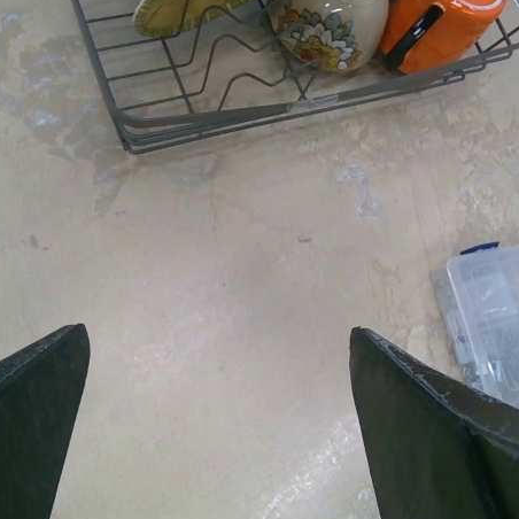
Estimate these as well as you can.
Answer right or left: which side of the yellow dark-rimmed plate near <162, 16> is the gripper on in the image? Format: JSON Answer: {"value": "right"}
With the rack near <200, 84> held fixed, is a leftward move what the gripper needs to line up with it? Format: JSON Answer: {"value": true}
